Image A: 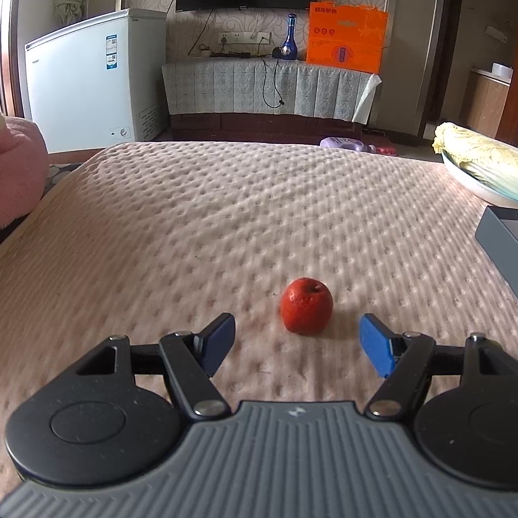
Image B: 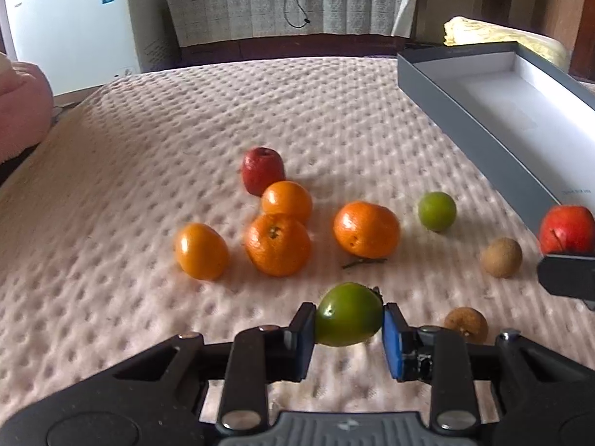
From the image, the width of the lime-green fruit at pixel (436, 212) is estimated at 3 cm.
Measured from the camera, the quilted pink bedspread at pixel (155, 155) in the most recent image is 31 cm away.
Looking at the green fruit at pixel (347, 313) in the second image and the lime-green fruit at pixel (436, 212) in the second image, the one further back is the lime-green fruit.
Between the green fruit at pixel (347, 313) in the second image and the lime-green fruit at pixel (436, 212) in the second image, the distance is 12 cm.
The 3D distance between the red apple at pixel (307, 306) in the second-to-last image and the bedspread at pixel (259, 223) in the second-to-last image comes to 13 cm.
